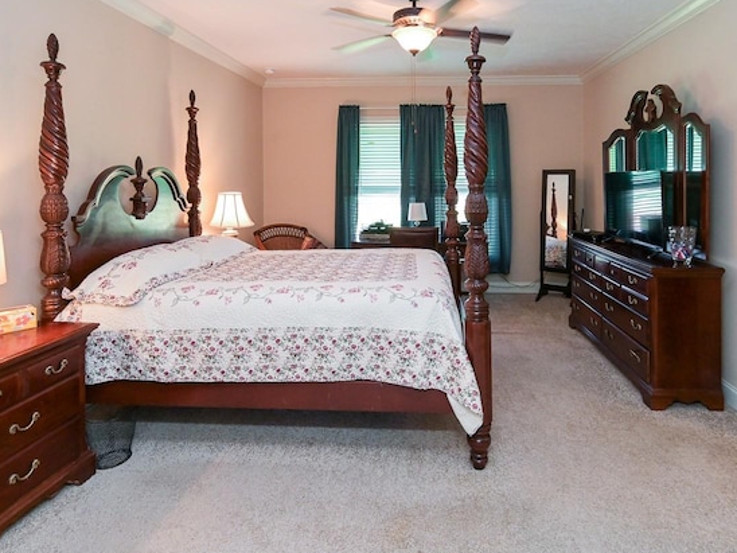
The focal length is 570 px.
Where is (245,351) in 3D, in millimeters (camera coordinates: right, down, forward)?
(-611, 374, 2826)

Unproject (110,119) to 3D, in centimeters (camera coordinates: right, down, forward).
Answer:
(-168, -103, 370)

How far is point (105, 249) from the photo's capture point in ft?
11.4

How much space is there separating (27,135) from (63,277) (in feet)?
2.51

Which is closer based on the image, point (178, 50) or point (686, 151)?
point (686, 151)

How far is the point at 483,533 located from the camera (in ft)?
7.23

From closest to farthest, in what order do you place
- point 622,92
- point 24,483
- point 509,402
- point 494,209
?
point 24,483 < point 509,402 < point 622,92 < point 494,209

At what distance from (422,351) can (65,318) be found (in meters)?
1.83

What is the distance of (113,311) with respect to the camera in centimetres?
289

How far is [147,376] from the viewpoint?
114 inches

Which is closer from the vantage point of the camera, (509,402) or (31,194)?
(31,194)

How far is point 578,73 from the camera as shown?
21.7 ft

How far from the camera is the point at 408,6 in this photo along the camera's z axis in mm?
4121

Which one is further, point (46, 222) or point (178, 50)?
point (178, 50)

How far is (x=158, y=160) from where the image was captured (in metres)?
4.32

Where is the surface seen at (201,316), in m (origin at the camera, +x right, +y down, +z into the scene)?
(-0.84, 0.20, 2.85)

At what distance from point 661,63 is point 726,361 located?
246 centimetres

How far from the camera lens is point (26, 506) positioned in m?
2.26

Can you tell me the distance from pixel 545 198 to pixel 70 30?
5219 millimetres

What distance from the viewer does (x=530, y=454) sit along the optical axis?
114 inches

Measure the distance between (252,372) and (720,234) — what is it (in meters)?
3.03

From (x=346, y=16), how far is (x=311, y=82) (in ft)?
8.57

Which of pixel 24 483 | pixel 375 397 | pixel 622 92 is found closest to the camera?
pixel 24 483
